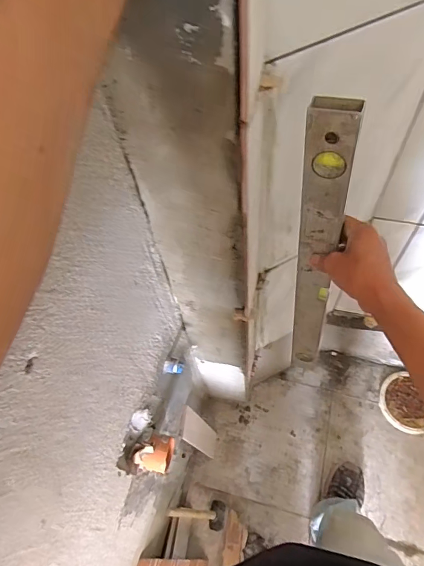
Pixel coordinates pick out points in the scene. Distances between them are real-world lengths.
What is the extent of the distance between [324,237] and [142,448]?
1.598ft

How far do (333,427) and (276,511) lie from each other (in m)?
0.318

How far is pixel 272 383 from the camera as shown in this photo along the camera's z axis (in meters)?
1.416

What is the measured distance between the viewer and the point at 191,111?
1.183 feet

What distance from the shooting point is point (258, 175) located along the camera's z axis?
0.494 metres

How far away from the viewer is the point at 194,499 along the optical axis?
123.7cm

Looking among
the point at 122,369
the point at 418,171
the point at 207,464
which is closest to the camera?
the point at 122,369

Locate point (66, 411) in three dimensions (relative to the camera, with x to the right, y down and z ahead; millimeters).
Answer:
(-154, 136, 422)

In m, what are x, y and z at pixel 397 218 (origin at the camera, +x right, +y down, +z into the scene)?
(0.353, -0.122, 0.755)

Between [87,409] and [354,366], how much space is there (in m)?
1.173

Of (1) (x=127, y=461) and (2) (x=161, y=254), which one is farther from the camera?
(1) (x=127, y=461)

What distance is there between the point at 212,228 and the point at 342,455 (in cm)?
107.7

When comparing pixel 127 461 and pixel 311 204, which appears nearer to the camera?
pixel 311 204

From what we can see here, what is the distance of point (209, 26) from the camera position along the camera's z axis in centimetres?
29.1

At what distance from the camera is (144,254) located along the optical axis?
53.4 centimetres

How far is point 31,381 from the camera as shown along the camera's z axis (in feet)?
1.138

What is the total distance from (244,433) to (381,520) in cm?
47.0

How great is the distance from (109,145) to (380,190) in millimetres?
502

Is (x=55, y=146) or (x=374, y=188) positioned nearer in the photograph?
(x=55, y=146)

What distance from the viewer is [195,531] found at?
1.205 m

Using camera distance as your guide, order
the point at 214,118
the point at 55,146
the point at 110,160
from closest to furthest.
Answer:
the point at 55,146 < the point at 214,118 < the point at 110,160

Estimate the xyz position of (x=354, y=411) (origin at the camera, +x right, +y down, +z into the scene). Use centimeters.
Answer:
(48.7, 43.7, 135.2)

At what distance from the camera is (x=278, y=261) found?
0.731 meters
